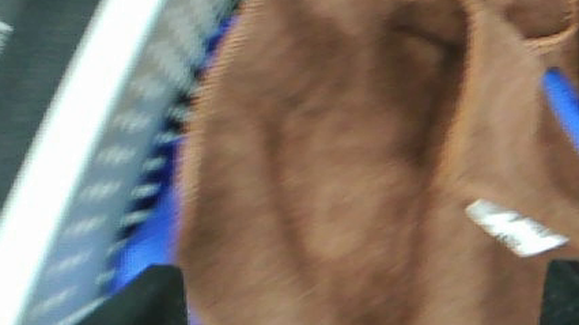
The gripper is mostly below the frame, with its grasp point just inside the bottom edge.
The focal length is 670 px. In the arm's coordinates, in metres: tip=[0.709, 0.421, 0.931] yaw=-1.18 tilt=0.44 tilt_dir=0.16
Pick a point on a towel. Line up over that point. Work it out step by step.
Towel: pixel (364, 110)
Going straight down, the gripper lands at: (320, 246)
Gap right in the picture ≈ 0.015 m
Gap up in the picture ≈ 0.047 m
Picture right, in the arm's axes = (cos(yaw), sin(yaw)) = (cos(-1.18), sin(-1.18)) = (0.381, -0.925)
Picture up, in the arm's axes = (-sin(yaw), cos(yaw)) = (0.925, 0.381)
Move = gap right · picture right + gap up · picture up = 0.015 · (0.381, -0.925) + 0.047 · (0.925, 0.381) = (0.049, 0.004) m
Target = tip + move = (0.709, 0.421) + (0.049, 0.004) = (0.758, 0.425) m
Length of the move = √(0.049² + 0.004²) = 0.049 m
Lined up before the move (within 0.02 m)? 0.049 ≥ 0.02, so no
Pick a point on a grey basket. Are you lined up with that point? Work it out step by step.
Grey basket: pixel (121, 139)
Going straight down, the gripper lands at: (320, 246)
Gap right in the picture ≈ -0.058 m
Gap up in the picture ≈ 0.033 m
Picture right, in the arm's axes = (cos(yaw), sin(yaw)) = (cos(-1.18), sin(-1.18)) = (0.381, -0.925)
Picture up, in the arm's axes = (-sin(yaw), cos(yaw)) = (0.925, 0.381)
Move = gap right · picture right + gap up · picture up = -0.058 · (0.381, -0.925) + 0.033 · (0.925, 0.381) = (0.008, 0.066) m
Target = tip + move = (0.709, 0.421) + (0.008, 0.066) = (0.717, 0.487) m
Length of the move = √(0.008² + 0.066²) = 0.066 m
Lined up (within 0.02 m)? 0.066 ≥ 0.02, so no
